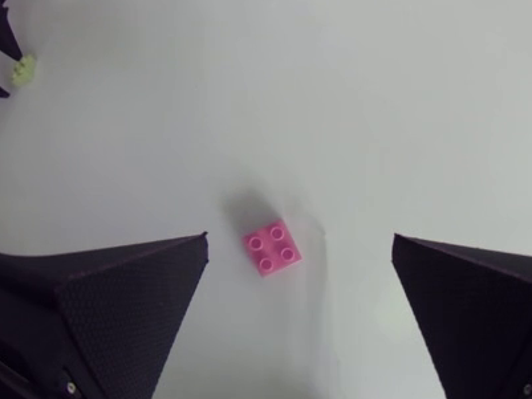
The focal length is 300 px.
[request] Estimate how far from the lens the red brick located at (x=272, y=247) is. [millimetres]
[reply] Around 206 millimetres.
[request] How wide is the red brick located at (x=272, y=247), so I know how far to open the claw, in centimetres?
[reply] 3.3 centimetres, roughly.
